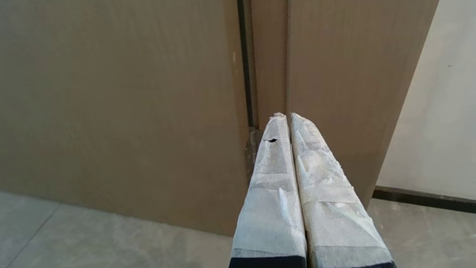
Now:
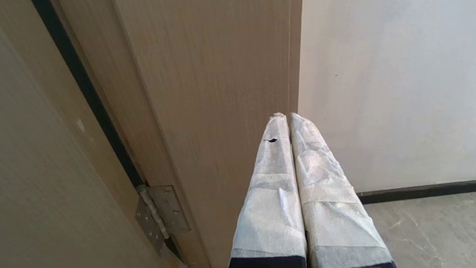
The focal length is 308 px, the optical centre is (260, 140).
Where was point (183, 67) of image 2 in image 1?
[315, 29]
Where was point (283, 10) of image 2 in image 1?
out of view
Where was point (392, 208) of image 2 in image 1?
[473, 220]
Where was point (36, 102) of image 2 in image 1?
[208, 36]
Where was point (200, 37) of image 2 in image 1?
[336, 5]
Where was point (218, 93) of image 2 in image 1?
[337, 56]
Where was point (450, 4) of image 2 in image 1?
out of view
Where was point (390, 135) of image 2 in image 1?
out of view
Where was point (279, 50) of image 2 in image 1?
[401, 26]
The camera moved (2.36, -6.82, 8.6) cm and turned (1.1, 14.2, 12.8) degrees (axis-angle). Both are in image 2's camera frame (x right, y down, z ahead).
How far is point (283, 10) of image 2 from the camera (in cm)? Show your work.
Match in image 1: out of view, so can't triangulate
Depth by eye ~ 32.7 cm
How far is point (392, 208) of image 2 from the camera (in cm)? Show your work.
Match in image 1: (473, 220)
Lens distortion: small
Without the rotation = (473, 220) rotated by (-1.1, -14.2, -12.8) degrees = (387, 180)
Parallax in y = 180 - 208 = -28 px
Pixels from centre = 180 - 140 = 40 px
Depth = (focal length * move down - pixels from centre * move ahead) / parallax = (308 * (-6.82) - 40 * 8.6) / (-28) = (-2100.56 - 344) / (-28) = -2444.56 / (-28) = 87.3 cm
